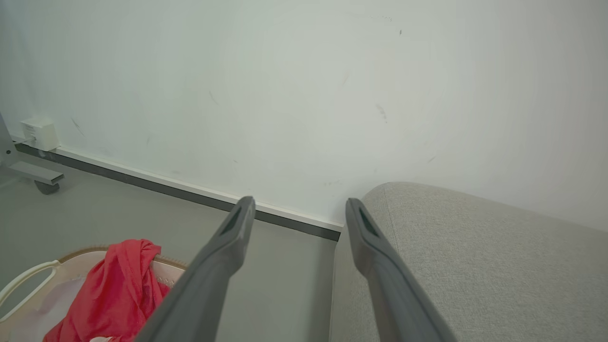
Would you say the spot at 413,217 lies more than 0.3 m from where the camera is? Yes
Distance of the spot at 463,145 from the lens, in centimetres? ~54.9 cm
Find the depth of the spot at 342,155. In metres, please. ~0.618 m
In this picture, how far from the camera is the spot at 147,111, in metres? ~0.651 m
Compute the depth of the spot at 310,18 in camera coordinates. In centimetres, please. ~47.4 cm
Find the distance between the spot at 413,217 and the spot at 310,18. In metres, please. ~0.443 m
